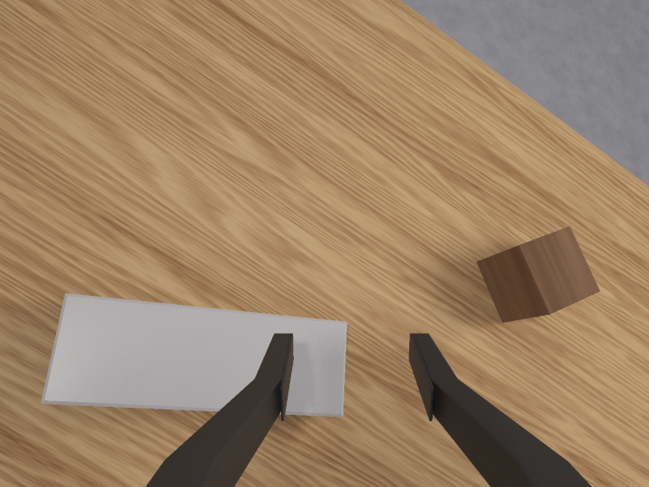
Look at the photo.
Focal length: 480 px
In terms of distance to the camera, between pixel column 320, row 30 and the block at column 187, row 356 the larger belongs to pixel column 320, row 30.
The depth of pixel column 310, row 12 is 0.28 m.
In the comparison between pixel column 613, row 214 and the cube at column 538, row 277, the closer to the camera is the cube at column 538, row 277.
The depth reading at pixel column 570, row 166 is 0.31 m.
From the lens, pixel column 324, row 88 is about 0.27 m away.
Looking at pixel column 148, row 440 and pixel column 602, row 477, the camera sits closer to pixel column 148, row 440.
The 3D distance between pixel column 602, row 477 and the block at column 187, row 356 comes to 0.23 m.
